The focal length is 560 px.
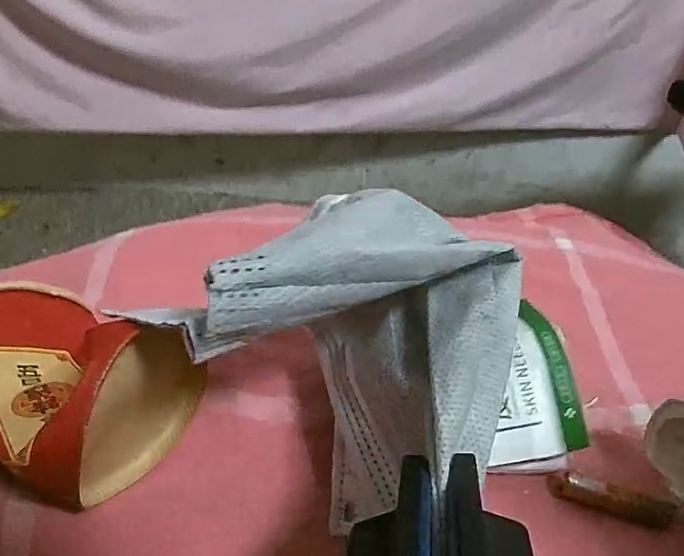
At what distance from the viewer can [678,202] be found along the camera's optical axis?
1.180 metres

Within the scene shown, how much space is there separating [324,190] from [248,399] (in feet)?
3.199

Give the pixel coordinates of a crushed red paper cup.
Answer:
[61,388]

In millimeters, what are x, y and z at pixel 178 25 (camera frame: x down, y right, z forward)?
(-403, -271, 807)

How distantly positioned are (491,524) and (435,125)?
975 millimetres

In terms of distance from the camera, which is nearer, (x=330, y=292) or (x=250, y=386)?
(x=330, y=292)

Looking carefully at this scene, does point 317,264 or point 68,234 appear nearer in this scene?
point 317,264

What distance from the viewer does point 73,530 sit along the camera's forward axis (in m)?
0.119

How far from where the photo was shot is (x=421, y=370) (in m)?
0.126

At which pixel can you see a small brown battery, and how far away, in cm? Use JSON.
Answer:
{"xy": [610, 499], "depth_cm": 15.0}

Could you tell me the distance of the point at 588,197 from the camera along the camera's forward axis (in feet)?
3.839

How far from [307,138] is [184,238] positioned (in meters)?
0.848

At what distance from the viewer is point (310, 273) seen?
12.9 cm

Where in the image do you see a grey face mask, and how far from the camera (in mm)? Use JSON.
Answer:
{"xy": [410, 297], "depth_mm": 131}

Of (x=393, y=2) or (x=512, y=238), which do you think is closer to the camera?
(x=512, y=238)

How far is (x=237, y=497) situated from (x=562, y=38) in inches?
39.62

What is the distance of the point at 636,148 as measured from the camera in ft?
3.570

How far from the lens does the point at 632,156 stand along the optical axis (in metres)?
1.101

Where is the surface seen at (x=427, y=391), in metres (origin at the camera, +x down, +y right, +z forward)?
(0.026, 0.019, 0.124)

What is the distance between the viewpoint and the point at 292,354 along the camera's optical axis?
7.46 inches
